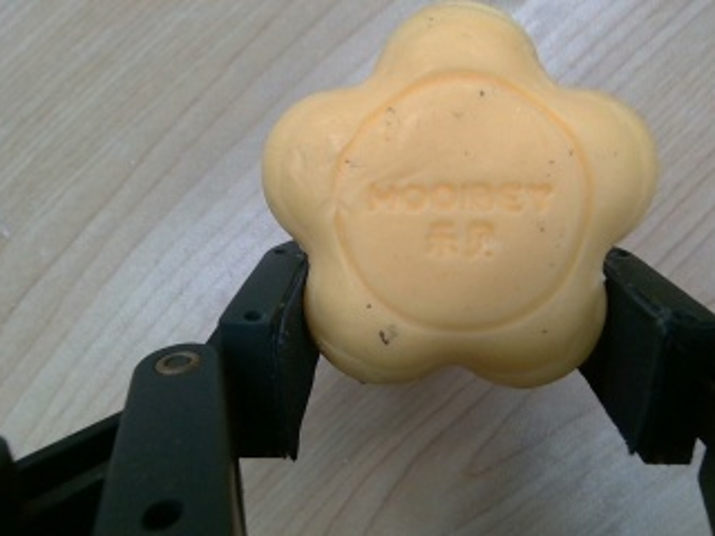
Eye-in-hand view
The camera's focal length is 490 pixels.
does point 494,483 sit closer to the lens than point 18,188 does
Yes or no? Yes.
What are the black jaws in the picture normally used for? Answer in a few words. Gripping and holding objects
Would you say point 472,309 sits under 5 inches away from the camera? Yes or no? Yes.
Give me the depth of the yellow flower-shaped soap bar at 459,202. In inches, please. About 2.4 inches.
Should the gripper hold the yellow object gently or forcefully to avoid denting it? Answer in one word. Gently
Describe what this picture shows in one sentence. A black gripper holds a yellow, five-lobed object with raised lettering on it above a light wood-grain surface.
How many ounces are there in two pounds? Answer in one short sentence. There are 32 ounces in two pounds.
